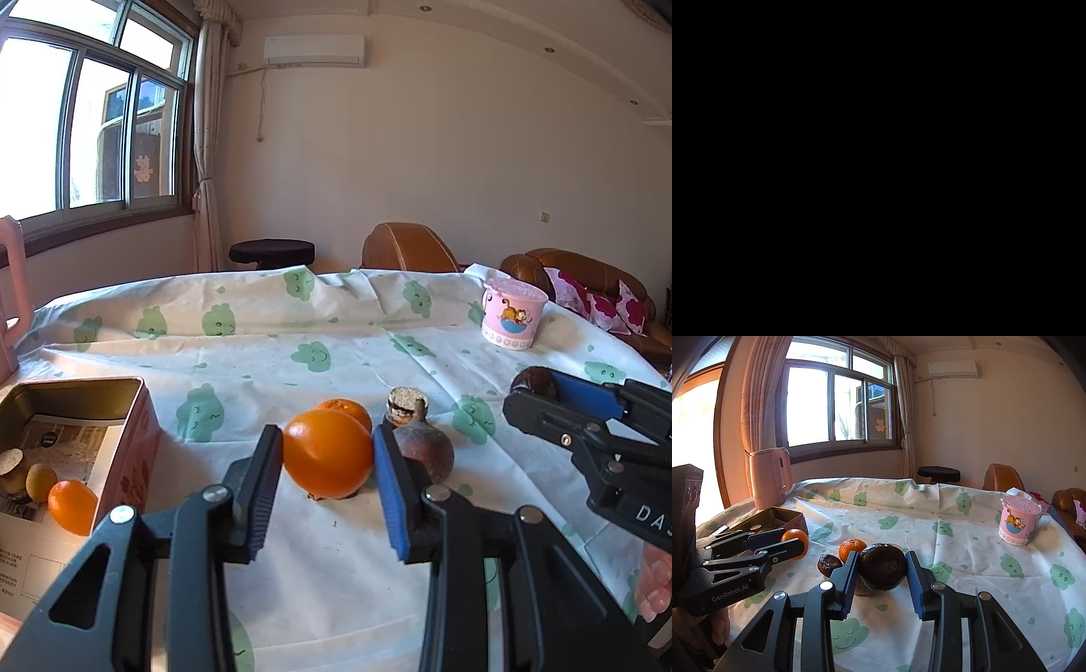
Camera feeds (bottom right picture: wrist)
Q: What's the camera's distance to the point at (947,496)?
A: About 38.8 cm.
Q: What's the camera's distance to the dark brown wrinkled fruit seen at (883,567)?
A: About 10.7 cm.
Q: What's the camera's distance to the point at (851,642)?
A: About 12.2 cm.
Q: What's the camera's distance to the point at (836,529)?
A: About 32.8 cm.
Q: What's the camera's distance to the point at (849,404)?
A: About 153.0 cm.
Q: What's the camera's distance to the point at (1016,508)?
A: About 22.5 cm.
